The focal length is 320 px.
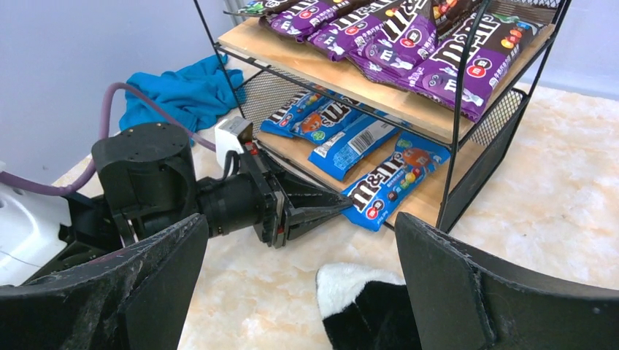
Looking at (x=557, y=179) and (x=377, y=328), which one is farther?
(x=557, y=179)

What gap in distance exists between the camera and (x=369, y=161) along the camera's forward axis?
1.297ft

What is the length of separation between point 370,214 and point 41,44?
56.5 cm

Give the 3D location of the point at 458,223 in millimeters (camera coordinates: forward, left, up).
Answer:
(341, -162, -51)

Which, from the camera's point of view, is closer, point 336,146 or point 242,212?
point 242,212

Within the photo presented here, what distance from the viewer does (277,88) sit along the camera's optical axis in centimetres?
54.1

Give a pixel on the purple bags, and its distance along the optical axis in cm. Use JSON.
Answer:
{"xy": [409, 44], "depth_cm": 24.3}

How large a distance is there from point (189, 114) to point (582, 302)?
0.534m

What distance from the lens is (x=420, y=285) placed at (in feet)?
0.388

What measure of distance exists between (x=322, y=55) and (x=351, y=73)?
0.135 ft

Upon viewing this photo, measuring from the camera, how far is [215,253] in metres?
0.378

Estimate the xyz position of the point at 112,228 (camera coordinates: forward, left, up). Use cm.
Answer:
(27.0, 17.0, -4.5)

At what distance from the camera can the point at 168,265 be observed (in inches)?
4.11

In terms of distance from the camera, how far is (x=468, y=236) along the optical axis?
12.99 inches

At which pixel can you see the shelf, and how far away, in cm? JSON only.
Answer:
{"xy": [464, 125], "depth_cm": 20.4}

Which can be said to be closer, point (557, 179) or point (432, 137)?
point (432, 137)

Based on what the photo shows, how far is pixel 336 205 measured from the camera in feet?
1.115

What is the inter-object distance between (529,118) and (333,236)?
0.985ft

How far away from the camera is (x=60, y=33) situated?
502 millimetres
